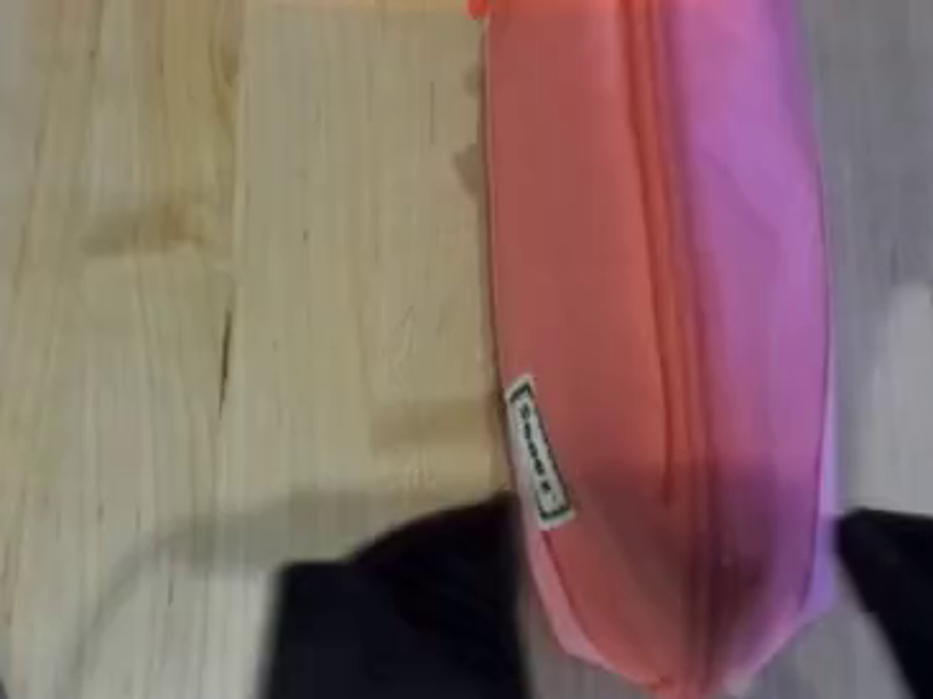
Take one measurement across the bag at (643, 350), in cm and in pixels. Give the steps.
Physical size ≈ 7.9 cm
Edge pixels: (497, 354), (826, 346)
Apparent size = √((826 − 497)² + (354 − 346)²) = 329 px
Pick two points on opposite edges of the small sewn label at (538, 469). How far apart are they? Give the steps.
Physical size ≈ 3.8 cm
Edge pixels: (512, 385), (556, 526)
Apparent size = √((556 − 512)² + (526 − 385)²) = 148 px
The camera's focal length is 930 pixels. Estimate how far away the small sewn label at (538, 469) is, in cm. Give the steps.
Distance = focal length × physical size / apparent size = 930 × 3.8 / 148 = 23.9 cm
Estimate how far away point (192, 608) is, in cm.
26.8
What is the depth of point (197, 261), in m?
0.286
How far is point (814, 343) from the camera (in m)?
0.219
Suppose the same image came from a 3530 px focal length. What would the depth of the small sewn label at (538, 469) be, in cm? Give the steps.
Distance = focal length × physical size / apparent size = 3530 × 3.8 / 148 = 90.6 cm
